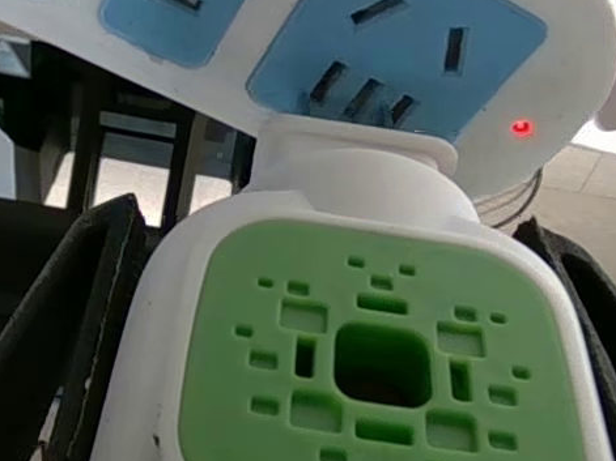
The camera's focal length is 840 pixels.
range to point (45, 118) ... 34.7 in.
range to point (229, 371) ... 3.1 in.
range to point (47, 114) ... 34.7 in.
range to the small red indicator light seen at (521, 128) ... 5.6 in.
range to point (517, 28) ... 5.1 in.
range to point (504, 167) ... 5.8 in.
